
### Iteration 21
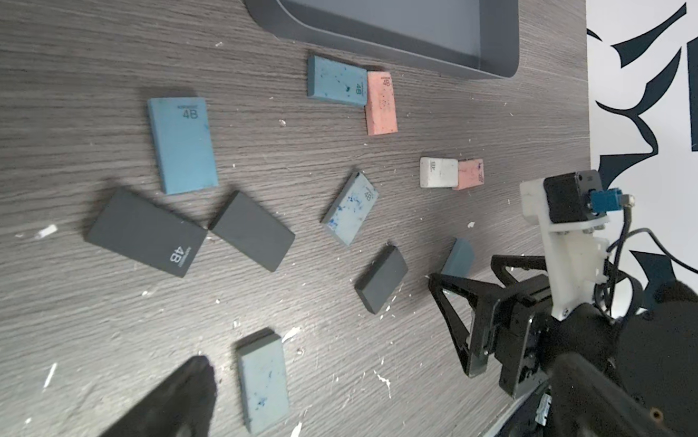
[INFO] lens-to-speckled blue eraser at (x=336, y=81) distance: 23.3 cm
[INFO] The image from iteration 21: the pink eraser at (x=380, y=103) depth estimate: 25.9 cm

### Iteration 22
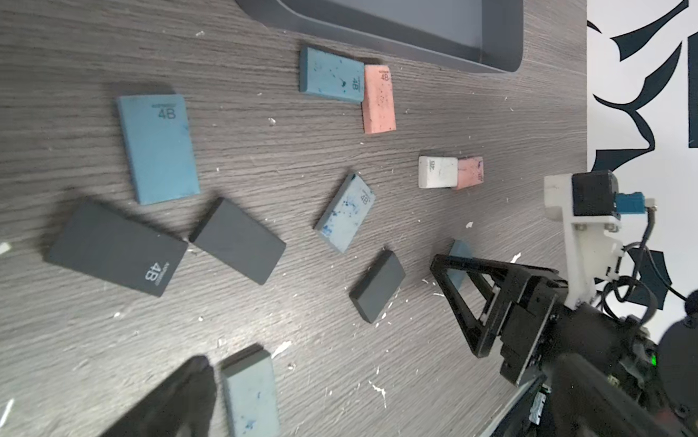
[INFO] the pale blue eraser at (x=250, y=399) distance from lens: 20.5 cm
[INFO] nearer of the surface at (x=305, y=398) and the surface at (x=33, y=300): the surface at (x=33, y=300)
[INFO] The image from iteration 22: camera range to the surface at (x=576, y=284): 24.8 cm
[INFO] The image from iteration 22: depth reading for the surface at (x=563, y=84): 49.7 cm
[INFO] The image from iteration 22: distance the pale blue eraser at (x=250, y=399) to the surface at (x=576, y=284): 22.4 cm
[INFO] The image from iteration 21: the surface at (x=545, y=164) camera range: 47.5 cm
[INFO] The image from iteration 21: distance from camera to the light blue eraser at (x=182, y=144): 18.0 cm
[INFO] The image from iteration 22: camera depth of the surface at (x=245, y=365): 20.4 cm
